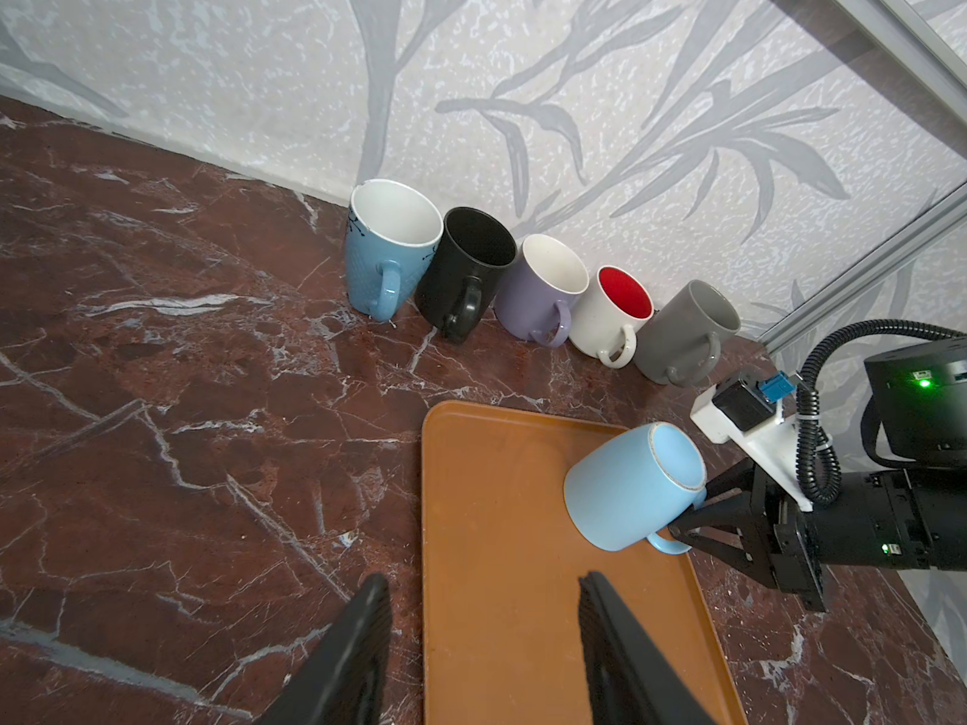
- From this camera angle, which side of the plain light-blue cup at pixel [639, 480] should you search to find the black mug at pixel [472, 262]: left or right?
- Left.
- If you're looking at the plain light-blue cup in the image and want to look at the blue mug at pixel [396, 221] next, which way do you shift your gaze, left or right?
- Left.
